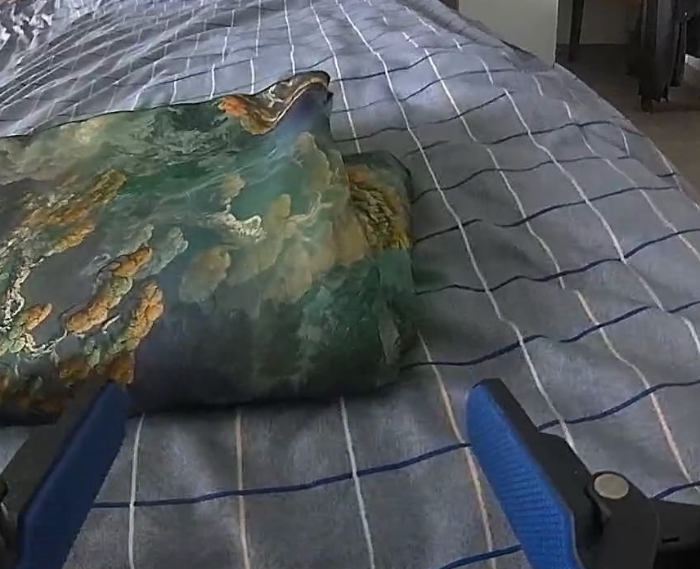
is the spot at [525, 277] nearer to camera compared to the spot at [122, 342]
Write 1 for yes and 0 for no.
0
camera to the spot at [500, 195] distance pls
Use centimetres. Leave out the unit.
33.7
Is it the spot at [419, 489] or the spot at [537, 274] that's closer to the camera?
spot at [419, 489]
Please report the distance between the lens and the spot at [654, 254]. Use centimetres. Leave out the unit.
28.2
Estimate the distance from the camera to the spot at [697, 221]. Use centimetres. Leave out the unit.
29.8
Straight-line distance, the spot at [525, 277] to the spot at [537, 274]? Use centimetres. Leave out the unit.
0.8
